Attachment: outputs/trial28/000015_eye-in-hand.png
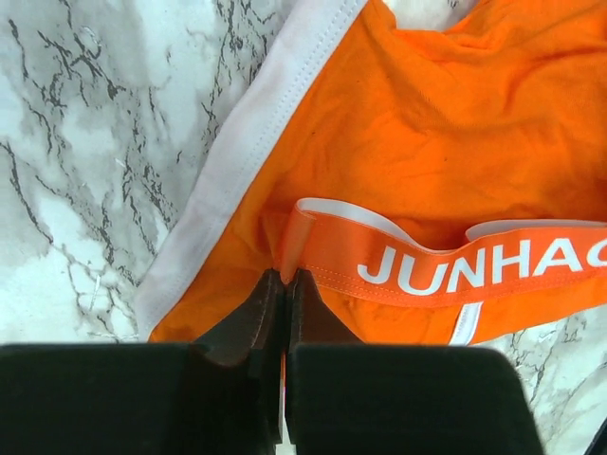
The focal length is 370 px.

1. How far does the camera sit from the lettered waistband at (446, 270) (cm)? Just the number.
15.7
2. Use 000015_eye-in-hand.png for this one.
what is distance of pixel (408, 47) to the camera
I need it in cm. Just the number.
13.1
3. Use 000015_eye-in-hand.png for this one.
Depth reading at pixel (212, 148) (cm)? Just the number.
13.5
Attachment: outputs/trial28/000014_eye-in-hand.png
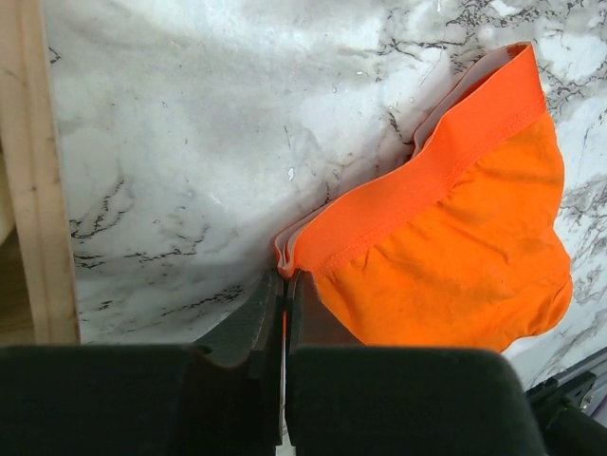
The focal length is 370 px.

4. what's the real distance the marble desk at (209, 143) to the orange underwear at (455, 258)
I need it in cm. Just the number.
14.9
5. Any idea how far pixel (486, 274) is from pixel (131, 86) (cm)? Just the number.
20.7
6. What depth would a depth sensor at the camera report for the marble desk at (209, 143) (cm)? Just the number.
12.3
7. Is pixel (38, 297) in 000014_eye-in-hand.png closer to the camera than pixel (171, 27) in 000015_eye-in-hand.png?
yes
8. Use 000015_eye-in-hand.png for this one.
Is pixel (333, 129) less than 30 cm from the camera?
yes
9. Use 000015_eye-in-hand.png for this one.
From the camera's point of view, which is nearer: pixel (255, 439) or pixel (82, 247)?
pixel (255, 439)
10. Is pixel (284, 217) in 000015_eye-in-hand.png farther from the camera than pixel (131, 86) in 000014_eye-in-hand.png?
yes
